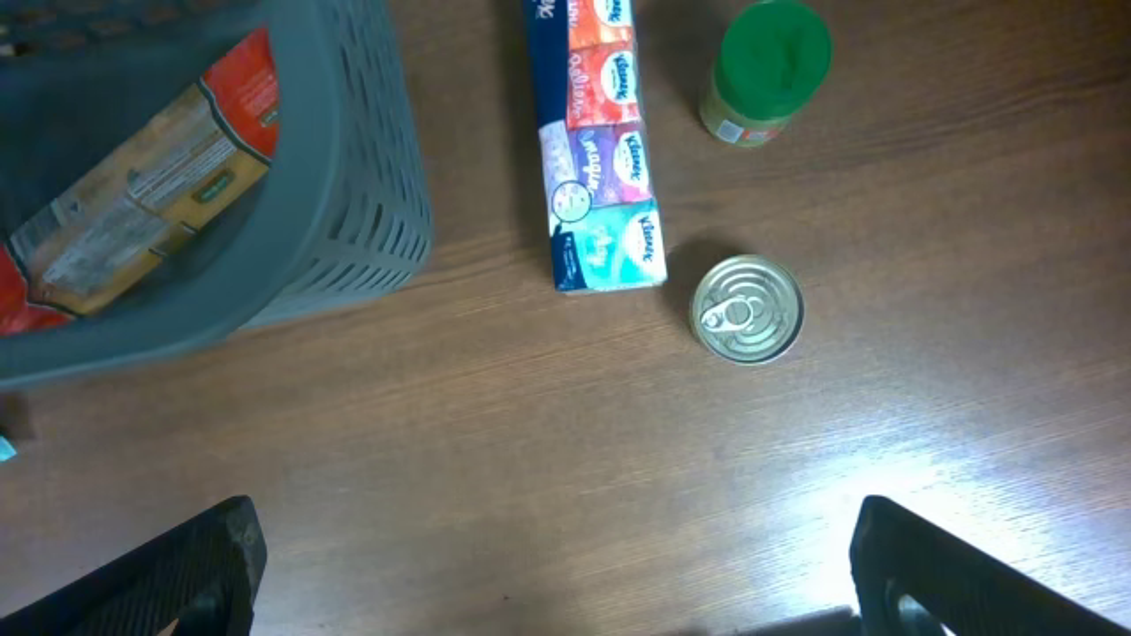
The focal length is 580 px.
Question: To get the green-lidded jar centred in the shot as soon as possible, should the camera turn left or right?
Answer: right

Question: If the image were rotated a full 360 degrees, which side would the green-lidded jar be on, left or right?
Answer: right

